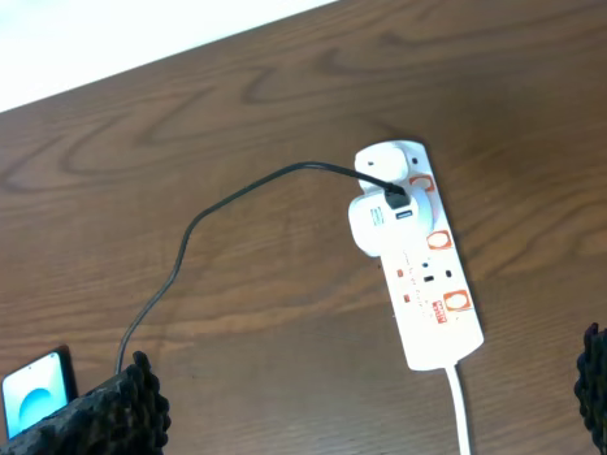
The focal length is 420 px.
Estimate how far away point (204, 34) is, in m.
0.501
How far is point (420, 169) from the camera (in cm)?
38.7
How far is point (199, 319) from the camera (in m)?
0.416
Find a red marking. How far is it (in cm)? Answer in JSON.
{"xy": [436, 304], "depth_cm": 34.8}
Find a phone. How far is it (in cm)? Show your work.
Pixel: (38, 388)
Edges: (4, 409), (72, 371)
Size in pixels = sqrt((72 - 4)**2 + (409 - 371)**2) = 78 px
Physical size ~ 7.8 cm
Depth = focal length * physical size / size in pixels = 420 * 7.8 / 78 = 42.0 cm
